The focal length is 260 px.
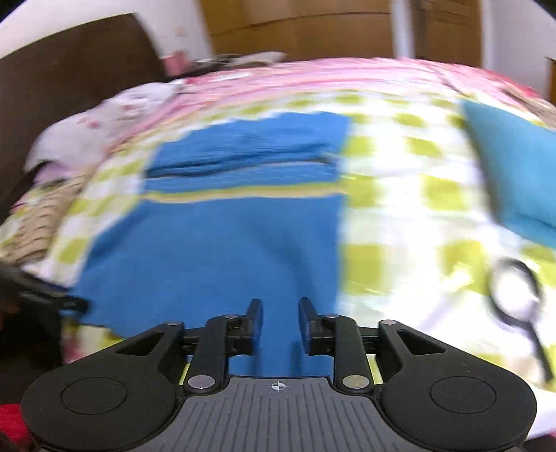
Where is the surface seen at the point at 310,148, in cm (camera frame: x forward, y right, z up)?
(35.3, 4.6, 10.9)

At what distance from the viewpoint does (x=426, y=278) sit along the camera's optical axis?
201 mm

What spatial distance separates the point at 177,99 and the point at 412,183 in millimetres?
974

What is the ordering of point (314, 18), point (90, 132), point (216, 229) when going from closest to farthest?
point (216, 229), point (90, 132), point (314, 18)

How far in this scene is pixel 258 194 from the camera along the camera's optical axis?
32.2 cm

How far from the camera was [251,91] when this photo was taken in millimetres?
823

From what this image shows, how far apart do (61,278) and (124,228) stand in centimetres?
14.7

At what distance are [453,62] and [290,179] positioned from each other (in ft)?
9.90

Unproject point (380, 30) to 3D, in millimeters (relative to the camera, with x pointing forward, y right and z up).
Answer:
(1692, 882, 1716)

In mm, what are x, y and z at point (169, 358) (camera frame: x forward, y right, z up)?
(65, -32, -38)

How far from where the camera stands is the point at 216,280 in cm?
23.8

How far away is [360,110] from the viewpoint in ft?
1.57

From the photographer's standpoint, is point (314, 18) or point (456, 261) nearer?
point (456, 261)

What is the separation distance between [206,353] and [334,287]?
0.16 m

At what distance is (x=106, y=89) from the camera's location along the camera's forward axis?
96.7cm

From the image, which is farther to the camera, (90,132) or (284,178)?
(90,132)

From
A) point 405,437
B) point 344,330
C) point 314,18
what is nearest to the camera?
point 405,437

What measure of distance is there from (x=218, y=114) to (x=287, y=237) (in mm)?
525

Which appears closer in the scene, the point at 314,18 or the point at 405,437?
the point at 405,437

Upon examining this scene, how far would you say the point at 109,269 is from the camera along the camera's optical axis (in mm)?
281

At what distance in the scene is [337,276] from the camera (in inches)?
8.63

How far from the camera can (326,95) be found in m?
0.59

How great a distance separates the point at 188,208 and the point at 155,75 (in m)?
1.46
